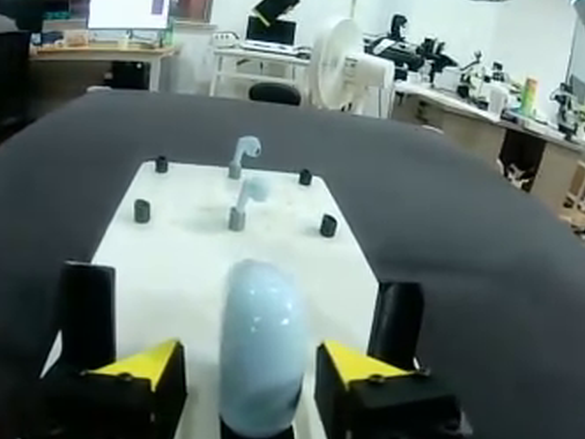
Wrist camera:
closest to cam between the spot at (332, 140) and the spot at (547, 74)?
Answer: The spot at (332, 140).
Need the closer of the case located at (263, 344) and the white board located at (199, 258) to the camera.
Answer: The case.
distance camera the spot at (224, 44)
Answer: Approximately 1.995 metres.
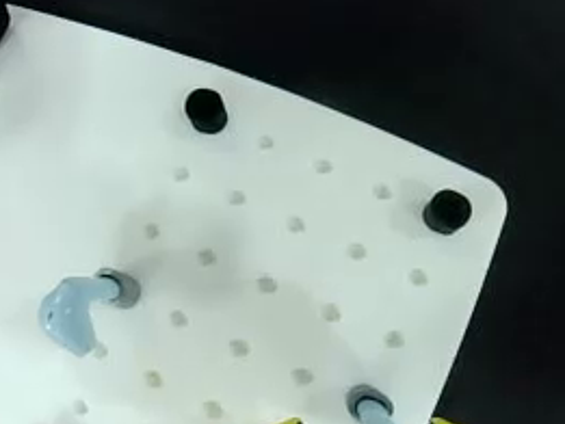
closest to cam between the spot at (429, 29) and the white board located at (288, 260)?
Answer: The white board located at (288, 260).
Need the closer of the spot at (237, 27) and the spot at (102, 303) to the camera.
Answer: The spot at (102, 303).
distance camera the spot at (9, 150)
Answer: Approximately 0.152 metres.
